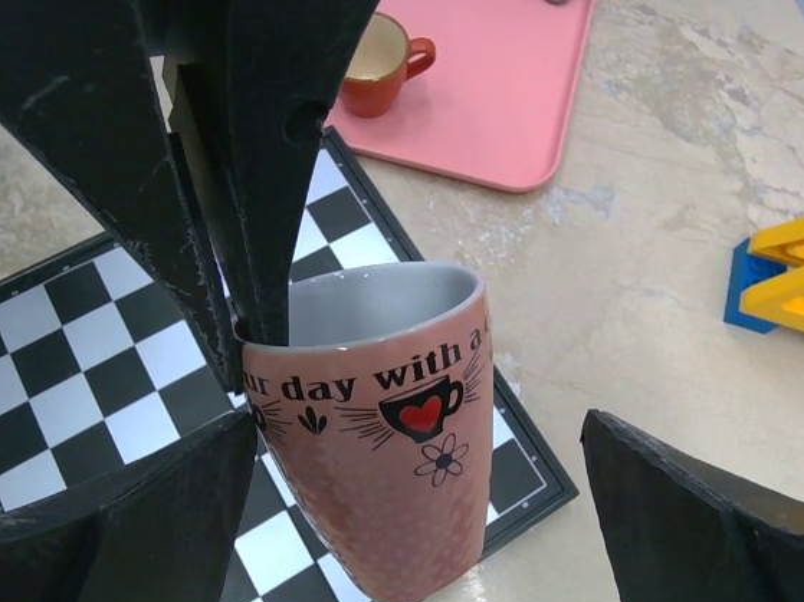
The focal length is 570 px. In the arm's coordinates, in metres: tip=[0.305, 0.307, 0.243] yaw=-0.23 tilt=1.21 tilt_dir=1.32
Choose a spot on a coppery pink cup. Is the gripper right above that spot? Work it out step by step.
Coppery pink cup: pixel (373, 410)
Spot straight below the gripper: (418, 421)
Gap right in the image ≈ -0.012 m
Gap up in the image ≈ -0.002 m
Image right, in the arm's axes = (cos(yaw), sin(yaw)) = (cos(-0.23), sin(-0.23)) = (0.974, -0.228)
Image up, in the arm's axes = (-sin(yaw), cos(yaw)) = (0.228, 0.974)
Move = gap right * image right + gap up * image up = -0.012 * (0.974, -0.228) + (-0.002) * (0.228, 0.974) = (-0.012, 0.001) m
New position = tip + move = (0.305, 0.307) + (-0.012, 0.001) = (0.293, 0.308) m
Length of the move = sqrt((-0.012)^2 + 0.001^2) = 0.012 m
Lined up (within 0.02 m)? 0.012 < 0.02, so yes
